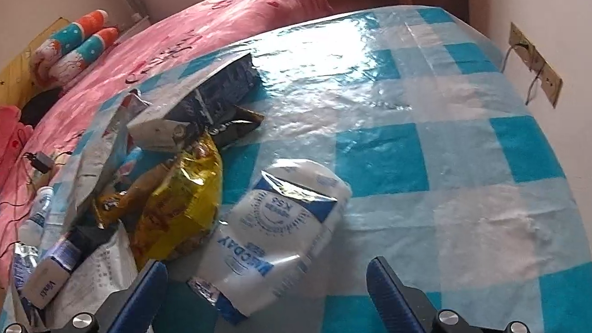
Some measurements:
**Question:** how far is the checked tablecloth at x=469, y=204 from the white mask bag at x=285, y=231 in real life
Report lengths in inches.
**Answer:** 4.2 in

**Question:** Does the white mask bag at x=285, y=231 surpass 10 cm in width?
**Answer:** No

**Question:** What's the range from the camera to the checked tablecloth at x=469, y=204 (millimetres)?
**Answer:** 127 mm

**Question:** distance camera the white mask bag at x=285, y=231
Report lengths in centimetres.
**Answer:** 13.2 cm

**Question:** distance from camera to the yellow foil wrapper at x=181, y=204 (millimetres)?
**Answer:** 151 mm

